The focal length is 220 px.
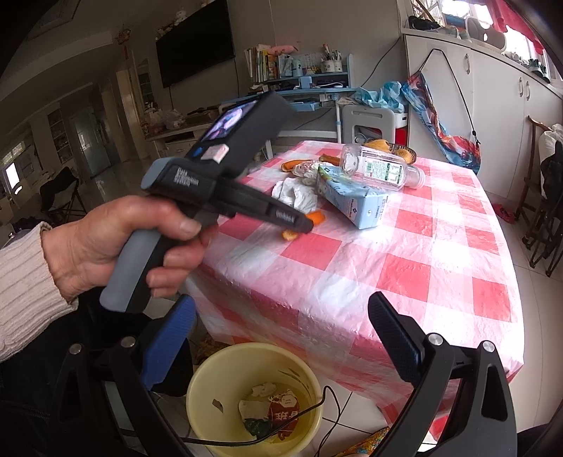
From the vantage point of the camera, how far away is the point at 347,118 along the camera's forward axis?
1.150 meters

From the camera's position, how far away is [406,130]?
100.8cm

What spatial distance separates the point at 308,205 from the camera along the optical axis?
1.056ft

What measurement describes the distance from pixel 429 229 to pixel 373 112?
1070 mm

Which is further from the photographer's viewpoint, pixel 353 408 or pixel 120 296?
pixel 353 408

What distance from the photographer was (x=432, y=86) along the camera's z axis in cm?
73.7

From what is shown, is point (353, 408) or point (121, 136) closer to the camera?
point (353, 408)

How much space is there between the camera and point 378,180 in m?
0.289

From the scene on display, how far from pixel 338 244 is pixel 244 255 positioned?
114 mm

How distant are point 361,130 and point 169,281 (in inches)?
53.00

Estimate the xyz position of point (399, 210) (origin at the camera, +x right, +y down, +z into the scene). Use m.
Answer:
(0.178, -0.039, 0.291)

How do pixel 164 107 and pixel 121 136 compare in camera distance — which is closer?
pixel 164 107

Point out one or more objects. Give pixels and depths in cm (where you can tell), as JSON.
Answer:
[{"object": "black cable", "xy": [306, 411]}, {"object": "peel", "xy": [318, 217]}, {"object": "yellow bin", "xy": [211, 373], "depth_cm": 31.9}, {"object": "blue desk", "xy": [310, 91], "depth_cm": 92.8}, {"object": "stool", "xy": [369, 120], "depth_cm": 104.7}]

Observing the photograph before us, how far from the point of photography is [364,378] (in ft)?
0.752

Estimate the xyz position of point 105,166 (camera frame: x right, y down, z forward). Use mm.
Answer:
(-3551, -1414, 3112)

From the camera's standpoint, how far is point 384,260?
0.221m

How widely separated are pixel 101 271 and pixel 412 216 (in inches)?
14.48

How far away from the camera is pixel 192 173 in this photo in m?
0.114
